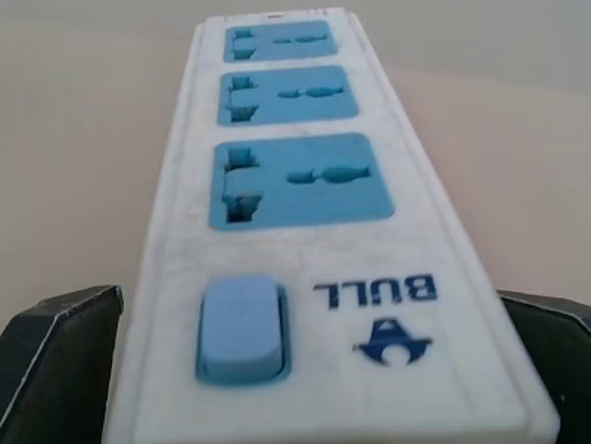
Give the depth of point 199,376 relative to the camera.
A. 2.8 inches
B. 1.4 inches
A

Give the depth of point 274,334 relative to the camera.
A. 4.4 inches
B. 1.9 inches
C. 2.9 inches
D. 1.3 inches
C

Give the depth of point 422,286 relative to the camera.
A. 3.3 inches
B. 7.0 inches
A

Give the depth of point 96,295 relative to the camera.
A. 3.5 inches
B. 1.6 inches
A

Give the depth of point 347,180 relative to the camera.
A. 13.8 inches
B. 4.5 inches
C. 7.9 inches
B

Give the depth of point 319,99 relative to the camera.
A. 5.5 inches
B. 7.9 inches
A

